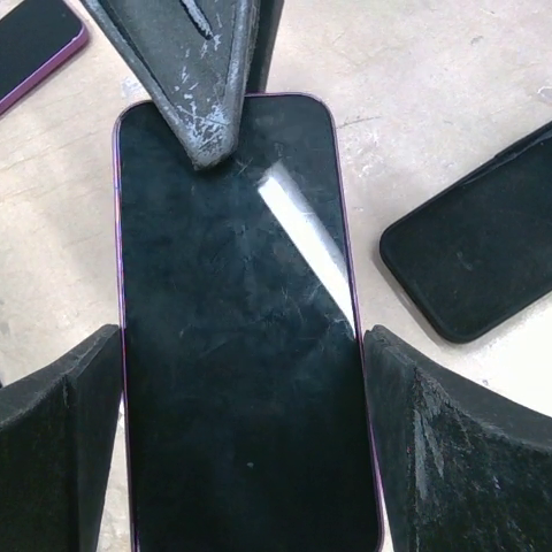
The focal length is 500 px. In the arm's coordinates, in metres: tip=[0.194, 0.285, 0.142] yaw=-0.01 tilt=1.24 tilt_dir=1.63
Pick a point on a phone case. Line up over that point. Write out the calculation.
Phone case: pixel (483, 250)
Going straight down, the gripper lands at: (245, 335)
Error right in the image ≈ 0.102 m
Error up in the image ≈ 0.071 m
Image right, in the arm's axes = (cos(yaw), sin(yaw)) = (cos(-0.01), sin(-0.01)) = (1.000, -0.010)
Image up, in the arm's axes = (-sin(yaw), cos(yaw)) = (0.010, 1.000)
Move = error right × image right + error up × image up = 0.102 × (1.000, -0.010) + 0.071 × (0.010, 1.000) = (0.103, 0.070) m
Goal = tip + move = (0.194, 0.285) + (0.103, 0.070) = (0.297, 0.355) m
Length of the move = √(0.103² + 0.070²) = 0.125 m
Lined up before moving (within 0.02 m)? 0.125 ≥ 0.02, so no
